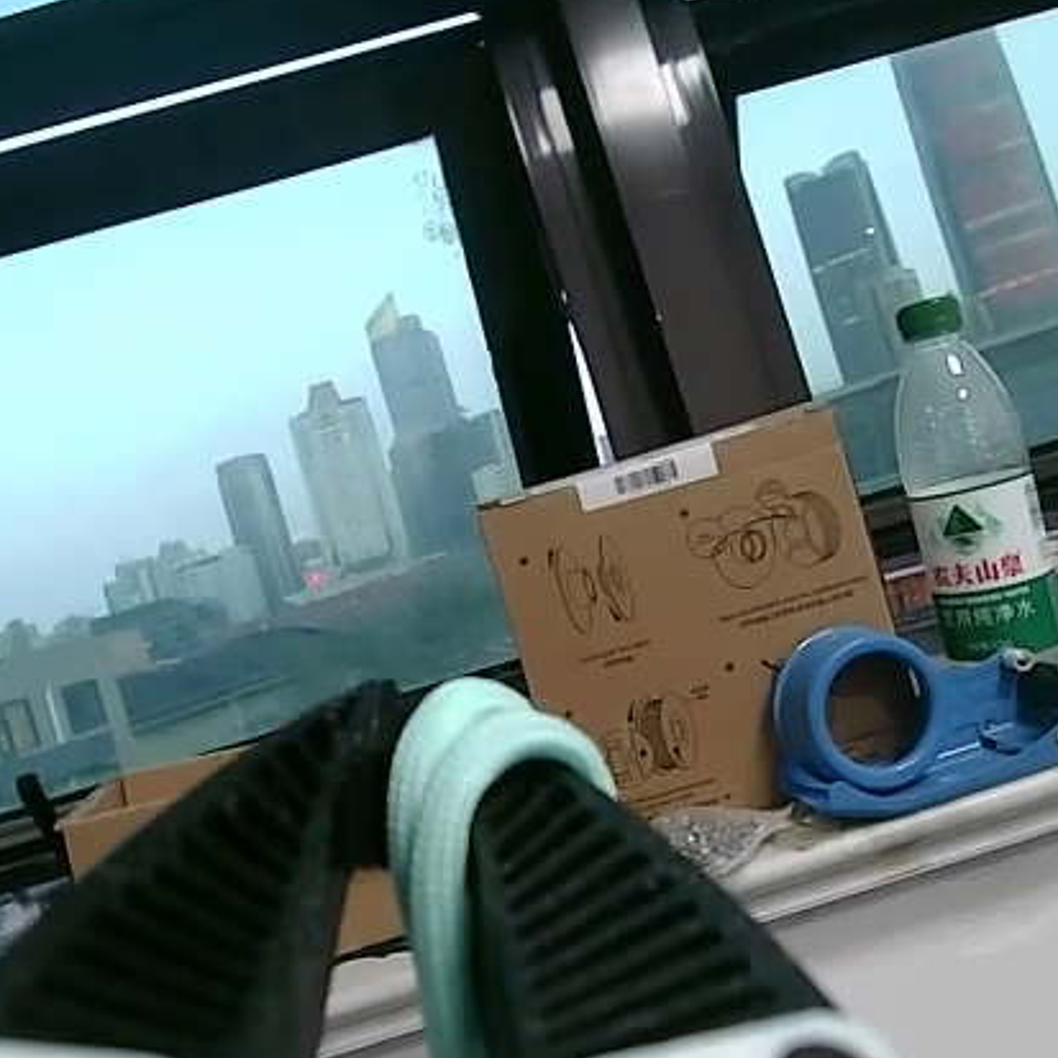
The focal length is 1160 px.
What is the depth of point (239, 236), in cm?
65.7
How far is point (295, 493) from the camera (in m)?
0.665
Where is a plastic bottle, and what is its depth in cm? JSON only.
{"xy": [961, 447], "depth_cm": 42.4}
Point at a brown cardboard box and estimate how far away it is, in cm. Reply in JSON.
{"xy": [664, 575], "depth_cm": 42.2}
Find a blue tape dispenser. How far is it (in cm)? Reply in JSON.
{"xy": [1008, 716], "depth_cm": 39.6}
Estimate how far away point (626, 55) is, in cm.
50.3
